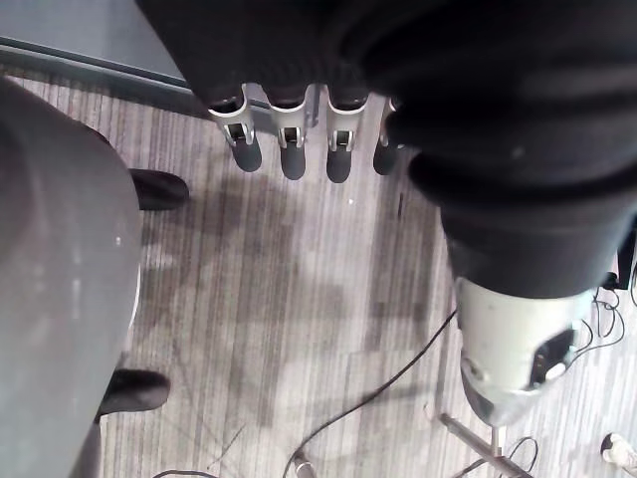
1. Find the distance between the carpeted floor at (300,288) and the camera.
595 mm
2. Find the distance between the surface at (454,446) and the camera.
774 mm
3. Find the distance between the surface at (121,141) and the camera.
481 mm
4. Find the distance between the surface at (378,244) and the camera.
642 mm
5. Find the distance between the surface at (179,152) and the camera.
508 mm
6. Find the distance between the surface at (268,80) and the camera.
89 mm
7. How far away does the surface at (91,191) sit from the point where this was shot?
186 mm
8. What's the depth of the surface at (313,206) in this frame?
589 mm
